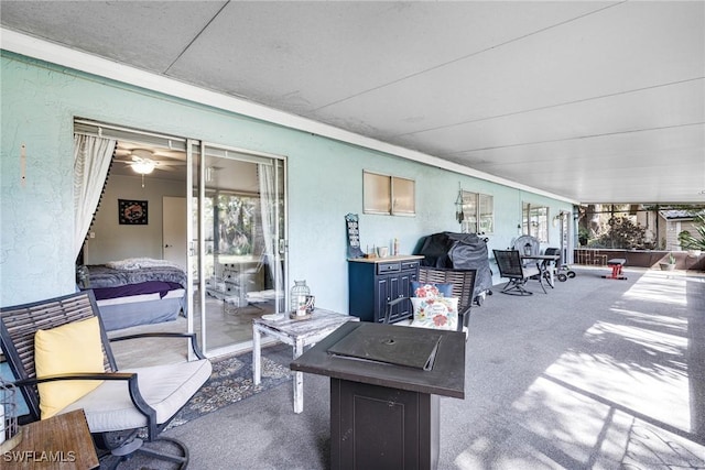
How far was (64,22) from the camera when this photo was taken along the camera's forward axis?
2.16m

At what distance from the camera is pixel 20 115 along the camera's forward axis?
2.31 m

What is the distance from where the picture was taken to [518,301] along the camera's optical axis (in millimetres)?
6348

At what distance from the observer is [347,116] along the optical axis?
3.95 metres

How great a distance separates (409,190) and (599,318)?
343 centimetres

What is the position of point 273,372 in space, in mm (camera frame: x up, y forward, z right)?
(-1243, 3113, -711)

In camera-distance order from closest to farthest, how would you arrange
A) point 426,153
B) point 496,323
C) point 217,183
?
point 217,183 → point 496,323 → point 426,153

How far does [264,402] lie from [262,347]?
127 centimetres

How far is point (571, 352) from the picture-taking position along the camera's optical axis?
3604mm

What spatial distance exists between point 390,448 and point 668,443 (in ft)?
5.99

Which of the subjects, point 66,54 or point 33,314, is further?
point 66,54

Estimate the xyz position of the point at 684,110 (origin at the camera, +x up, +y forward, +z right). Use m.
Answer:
(1.29, 3.57, 3.44)

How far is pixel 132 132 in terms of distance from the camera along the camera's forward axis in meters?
2.91

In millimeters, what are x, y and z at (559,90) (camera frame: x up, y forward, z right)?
(1317, 3146, 1884)

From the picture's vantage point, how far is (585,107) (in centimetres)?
356

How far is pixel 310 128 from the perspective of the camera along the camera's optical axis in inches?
161

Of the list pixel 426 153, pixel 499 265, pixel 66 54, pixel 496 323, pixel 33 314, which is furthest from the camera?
pixel 499 265

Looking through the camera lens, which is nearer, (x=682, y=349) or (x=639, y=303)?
(x=682, y=349)

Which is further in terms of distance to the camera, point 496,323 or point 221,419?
point 496,323

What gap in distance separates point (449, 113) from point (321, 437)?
3.38 meters

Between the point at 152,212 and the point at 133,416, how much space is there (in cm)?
718

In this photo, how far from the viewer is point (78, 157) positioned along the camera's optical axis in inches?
105

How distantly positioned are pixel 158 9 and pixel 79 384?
2.19 meters
